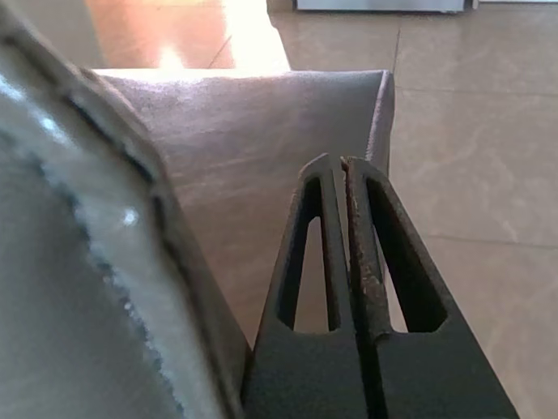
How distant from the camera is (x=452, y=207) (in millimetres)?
1138

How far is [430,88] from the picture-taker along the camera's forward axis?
1508mm

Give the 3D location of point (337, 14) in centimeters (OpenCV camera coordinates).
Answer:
(22.6, -73.9, 194.2)

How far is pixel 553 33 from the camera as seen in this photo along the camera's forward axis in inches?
67.05

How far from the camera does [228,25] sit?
6.319 ft

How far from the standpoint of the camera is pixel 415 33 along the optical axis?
1782mm

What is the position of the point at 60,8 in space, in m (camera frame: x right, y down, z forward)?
(-0.359, -0.332, 0.861)

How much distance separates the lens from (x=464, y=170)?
1.229 metres

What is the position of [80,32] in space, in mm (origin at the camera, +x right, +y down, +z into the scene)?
(-348, -312, 923)

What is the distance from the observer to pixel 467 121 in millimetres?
1376

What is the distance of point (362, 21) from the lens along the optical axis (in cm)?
187.6

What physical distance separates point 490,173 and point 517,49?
683mm

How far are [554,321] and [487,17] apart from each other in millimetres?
1325

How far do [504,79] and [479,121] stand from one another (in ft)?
0.845

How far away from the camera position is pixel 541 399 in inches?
31.61
